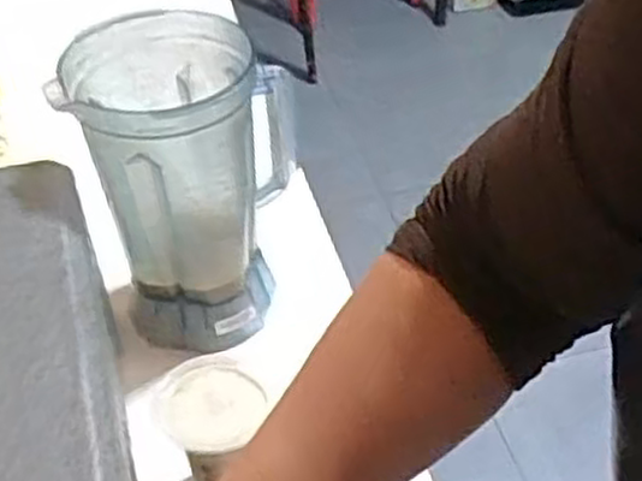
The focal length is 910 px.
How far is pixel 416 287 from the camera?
1.418ft

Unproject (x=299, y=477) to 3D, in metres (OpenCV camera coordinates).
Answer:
(-0.010, 0.115, 0.431)

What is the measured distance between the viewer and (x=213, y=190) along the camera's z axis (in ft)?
2.505

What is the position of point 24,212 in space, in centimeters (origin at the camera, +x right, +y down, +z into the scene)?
(-23.4, -2.2, 72.4)

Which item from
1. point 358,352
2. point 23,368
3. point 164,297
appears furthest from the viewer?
point 164,297

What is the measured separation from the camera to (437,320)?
0.434 metres

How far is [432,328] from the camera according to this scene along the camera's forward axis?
0.434 m

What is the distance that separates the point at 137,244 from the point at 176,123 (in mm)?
148

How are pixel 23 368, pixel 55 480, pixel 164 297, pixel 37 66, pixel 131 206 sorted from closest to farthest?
pixel 55 480 → pixel 23 368 → pixel 131 206 → pixel 164 297 → pixel 37 66

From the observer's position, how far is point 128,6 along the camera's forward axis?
1.805 metres

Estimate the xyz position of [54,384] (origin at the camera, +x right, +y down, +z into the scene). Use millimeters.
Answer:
(-172, 93, 581)

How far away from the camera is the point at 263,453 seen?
1.428 feet

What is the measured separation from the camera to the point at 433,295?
0.432 m

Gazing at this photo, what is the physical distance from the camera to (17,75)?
1635mm

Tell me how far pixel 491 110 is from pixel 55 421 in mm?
2384

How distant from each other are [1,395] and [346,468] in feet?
0.859

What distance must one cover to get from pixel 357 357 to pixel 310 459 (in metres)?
0.055

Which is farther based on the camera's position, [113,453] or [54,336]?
[54,336]

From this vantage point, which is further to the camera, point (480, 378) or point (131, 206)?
point (131, 206)

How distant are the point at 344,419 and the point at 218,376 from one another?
277mm

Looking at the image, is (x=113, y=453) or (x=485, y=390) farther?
(x=113, y=453)

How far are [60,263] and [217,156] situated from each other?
15.2 cm

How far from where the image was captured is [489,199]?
15.94 inches
